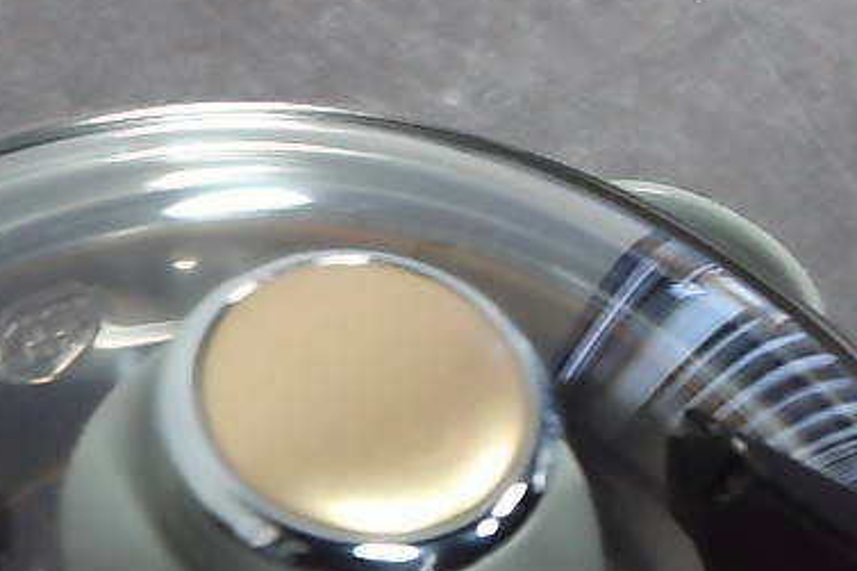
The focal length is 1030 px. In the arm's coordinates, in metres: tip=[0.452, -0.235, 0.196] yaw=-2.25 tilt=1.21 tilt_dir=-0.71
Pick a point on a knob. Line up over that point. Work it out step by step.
Knob: at (358, 421)
Spot straight below the gripper: (327, 448)
Gap right in the image ≈ 0.002 m
Gap up in the image ≈ -0.006 m (measured in the arm's xy plane; from this camera angle, the point appears above the landing spot)
Image right, in the arm's axes = (cos(yaw), sin(yaw)) = (cos(-2.25), sin(-2.25)) = (-0.628, -0.778)
Image up, in the arm's axes = (-sin(yaw), cos(yaw)) = (0.778, -0.628)
Move = gap right × image right + gap up × image up = 0.002 × (-0.628, -0.778) + (-0.006) × (0.778, -0.628) = (-0.006, 0.002) m
Goal = tip + move = (0.452, -0.235) + (-0.006, 0.002) = (0.446, -0.233) m
Length of the move = √((-0.006)² + 0.002²) = 0.006 m
Lined up before the move (within 0.02 m)? 0.006 < 0.02, so yes
